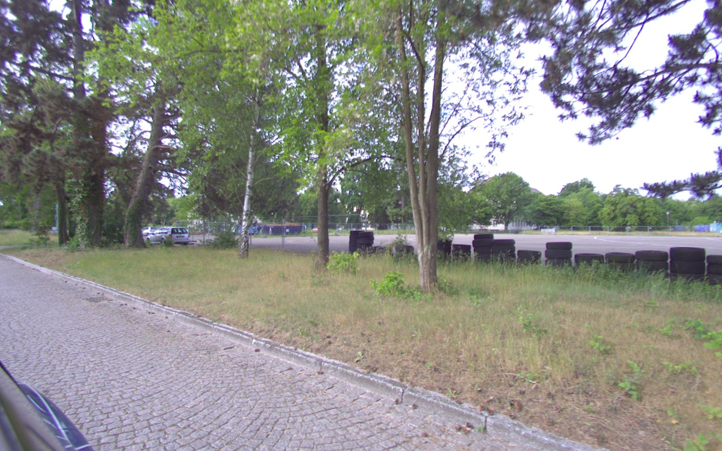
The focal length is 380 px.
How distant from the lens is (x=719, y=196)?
24.0 feet

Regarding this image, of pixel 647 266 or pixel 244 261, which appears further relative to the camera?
pixel 244 261

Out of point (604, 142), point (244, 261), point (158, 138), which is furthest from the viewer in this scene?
point (158, 138)

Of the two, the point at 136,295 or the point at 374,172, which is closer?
the point at 136,295

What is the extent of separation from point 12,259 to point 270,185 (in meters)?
14.4

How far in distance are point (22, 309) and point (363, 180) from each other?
7479 millimetres

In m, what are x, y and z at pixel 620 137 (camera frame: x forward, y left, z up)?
(6.99, -4.69, 1.55)

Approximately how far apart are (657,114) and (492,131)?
305 centimetres

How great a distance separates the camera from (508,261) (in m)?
9.92

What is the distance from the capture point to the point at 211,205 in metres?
29.1

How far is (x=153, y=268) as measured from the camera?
37.3 ft

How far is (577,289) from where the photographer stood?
23.0ft

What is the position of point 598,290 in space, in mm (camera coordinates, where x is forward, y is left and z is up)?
(6993, -4297, -1138)

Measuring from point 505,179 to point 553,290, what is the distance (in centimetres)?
219

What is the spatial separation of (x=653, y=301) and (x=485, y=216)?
5783 millimetres

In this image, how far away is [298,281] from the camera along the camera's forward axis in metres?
8.66

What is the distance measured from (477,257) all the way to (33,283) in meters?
12.6

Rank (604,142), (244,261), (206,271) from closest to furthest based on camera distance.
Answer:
(604,142), (206,271), (244,261)

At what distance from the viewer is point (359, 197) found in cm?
1006

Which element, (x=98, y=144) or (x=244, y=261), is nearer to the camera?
(x=244, y=261)

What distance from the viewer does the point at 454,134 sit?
723 cm

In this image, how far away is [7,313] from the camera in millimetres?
6742

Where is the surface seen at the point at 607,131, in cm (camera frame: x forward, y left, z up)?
(715, -457, 169)
